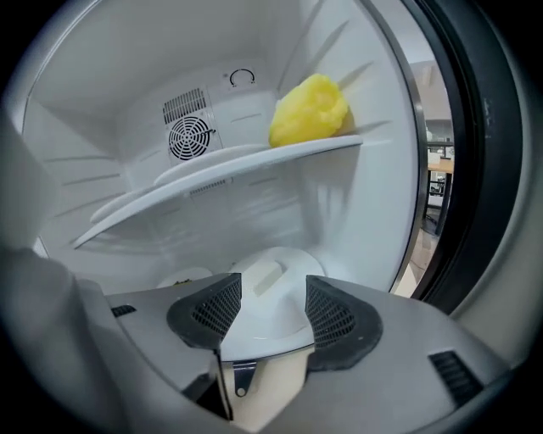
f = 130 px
Find the distance between the pale block @ <266, 275> and the camera. 17.2 centimetres
How much further away from here is the spot at <378, 273> than the white shelf @ <254, 166>? 2.0 centimetres
What's the distance to the white round plate @ <284, 292> from the camera position? 15.0 centimetres
Compute the norm of the vector from the white round plate @ <284, 292> to the white shelf @ <254, 166>. 15.4 centimetres
Kindly provide the distance between the spot at <181, 118> and the pale block @ <266, 275>. 30.9 centimetres
